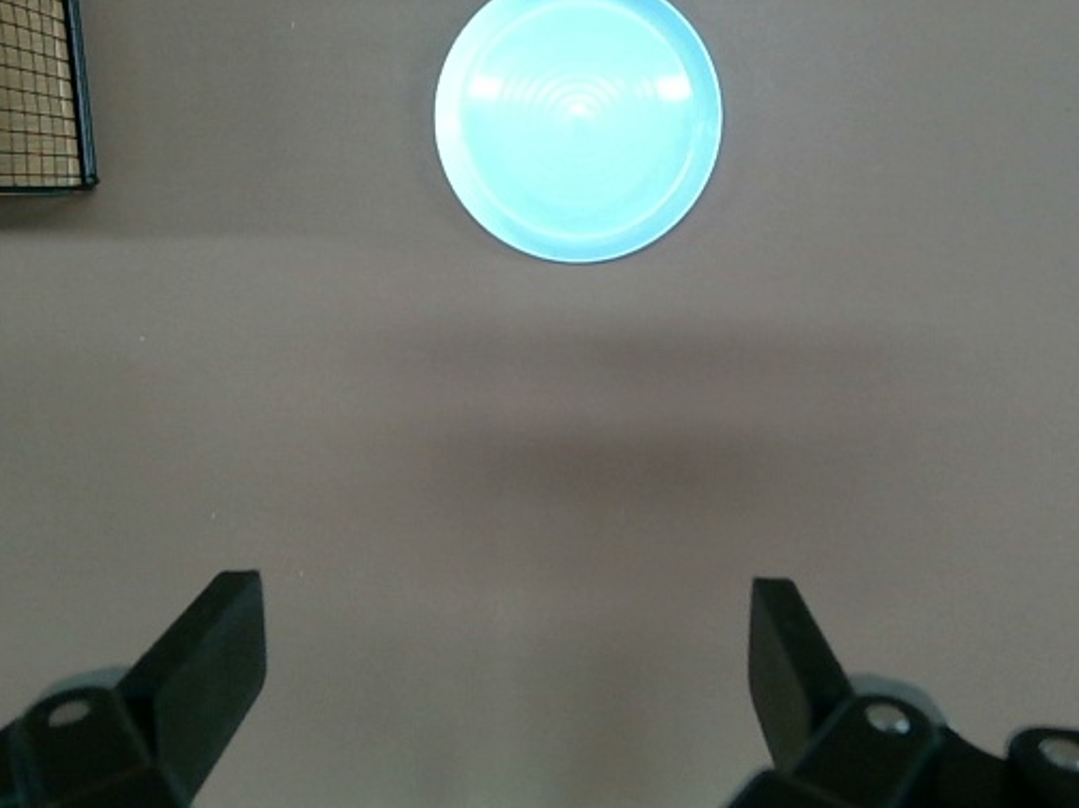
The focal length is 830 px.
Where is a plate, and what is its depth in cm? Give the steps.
Location: (575, 95)
Endpoints: (436, 116), (719, 116)
Size in pixels = 719 - 436 = 283 px
Real size: about 18.5 cm
Depth = focal length * real size / size in pixels = 830 * 18.5 / 283 = 54.3 cm
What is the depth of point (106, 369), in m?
0.595
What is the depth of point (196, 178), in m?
0.571
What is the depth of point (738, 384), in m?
0.574
